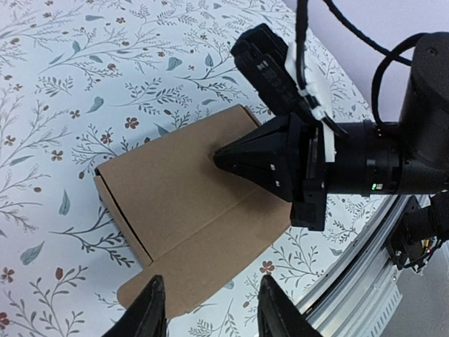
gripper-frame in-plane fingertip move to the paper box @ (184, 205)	Left: 2.3 centimetres and down: 3.7 centimetres.
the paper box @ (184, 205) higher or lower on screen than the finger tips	Higher.
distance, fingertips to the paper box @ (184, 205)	11.8 centimetres.
